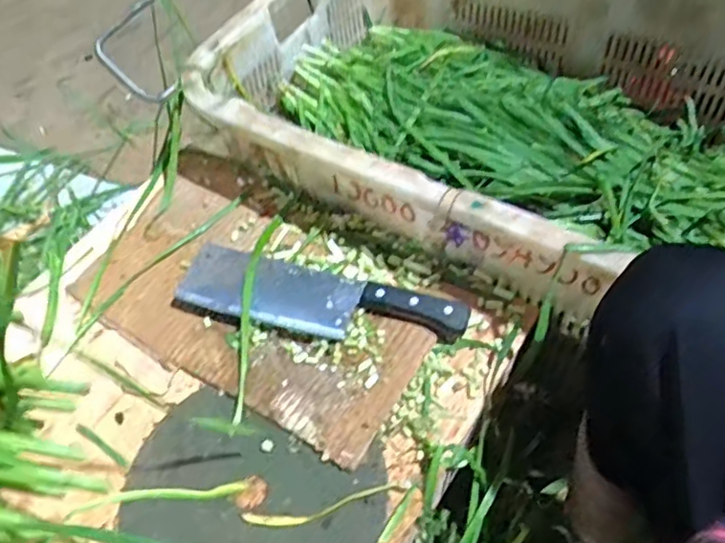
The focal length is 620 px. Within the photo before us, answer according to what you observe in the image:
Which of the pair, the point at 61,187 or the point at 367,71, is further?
the point at 61,187

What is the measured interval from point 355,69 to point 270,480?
47.0 centimetres

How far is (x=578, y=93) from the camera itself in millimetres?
774

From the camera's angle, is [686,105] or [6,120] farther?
[6,120]

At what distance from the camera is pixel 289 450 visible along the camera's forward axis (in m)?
0.508

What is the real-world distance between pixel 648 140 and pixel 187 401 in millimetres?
581

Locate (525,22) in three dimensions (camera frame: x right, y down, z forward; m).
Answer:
(0.218, -0.333, 0.826)

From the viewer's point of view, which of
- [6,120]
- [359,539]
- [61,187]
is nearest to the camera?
[359,539]

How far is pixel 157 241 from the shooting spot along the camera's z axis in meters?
0.648

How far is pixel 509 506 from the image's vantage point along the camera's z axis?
605 mm

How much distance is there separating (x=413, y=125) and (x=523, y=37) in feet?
0.881

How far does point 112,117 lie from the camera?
3.763 ft

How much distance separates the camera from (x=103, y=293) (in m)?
0.616

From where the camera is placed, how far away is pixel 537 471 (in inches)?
25.95

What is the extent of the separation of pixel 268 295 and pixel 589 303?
29.3cm

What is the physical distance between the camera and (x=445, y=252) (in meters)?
0.599

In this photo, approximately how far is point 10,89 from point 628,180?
113.9 cm

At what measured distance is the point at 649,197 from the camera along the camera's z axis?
616 millimetres

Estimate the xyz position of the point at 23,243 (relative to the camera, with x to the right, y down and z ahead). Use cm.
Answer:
(-49.9, -4.2, 90.8)

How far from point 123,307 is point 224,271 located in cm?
10.5

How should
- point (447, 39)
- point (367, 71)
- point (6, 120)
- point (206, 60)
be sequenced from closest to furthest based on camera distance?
point (206, 60) → point (367, 71) → point (447, 39) → point (6, 120)

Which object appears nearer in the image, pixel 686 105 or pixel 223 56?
pixel 223 56

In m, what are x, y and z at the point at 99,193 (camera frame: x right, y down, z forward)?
(-0.430, -0.128, 1.010)
